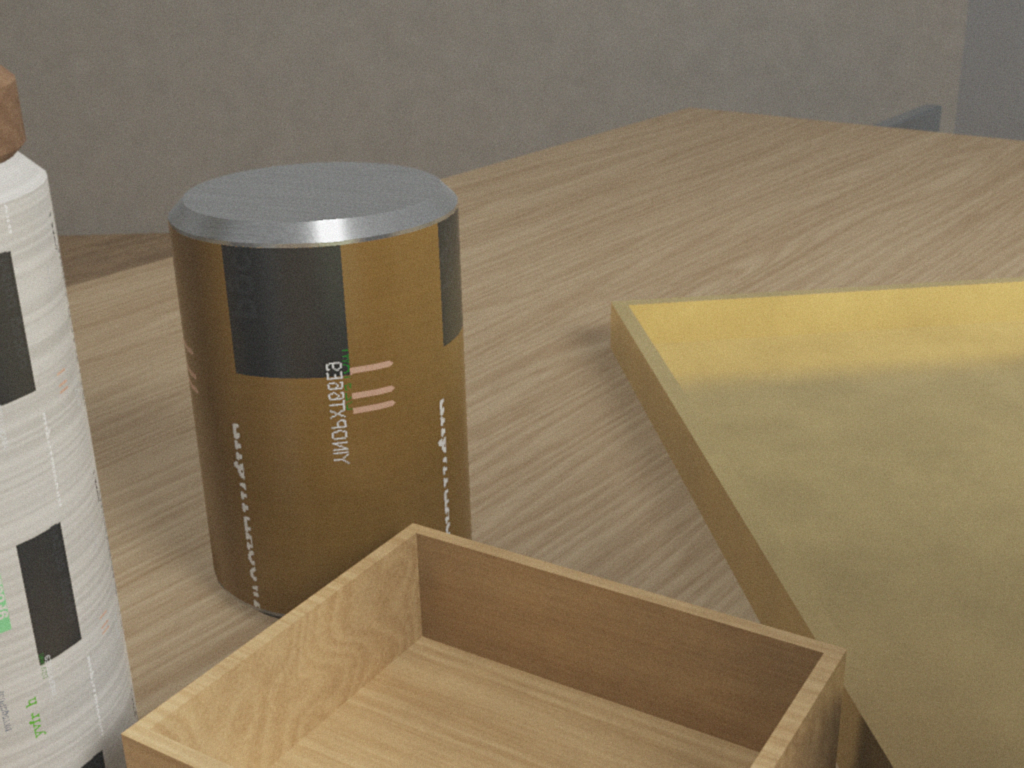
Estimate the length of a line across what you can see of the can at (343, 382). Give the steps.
True size ~ 7.1 cm
Endpoints: (192, 403), (464, 367)
Apparent size = sqrt((464 - 192)**2 + (403 - 367)**2) = 274 px
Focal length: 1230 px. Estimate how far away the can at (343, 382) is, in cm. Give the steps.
Depth = focal length * true size / apparent size = 1230 * 7.1 / 274 = 31.9 cm
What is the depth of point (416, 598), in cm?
31.1
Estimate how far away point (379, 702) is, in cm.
29.2
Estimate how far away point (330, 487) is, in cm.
30.8
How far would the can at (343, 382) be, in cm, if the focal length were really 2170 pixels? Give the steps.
Depth = focal length * true size / apparent size = 2170 * 7.1 / 274 = 56.2 cm
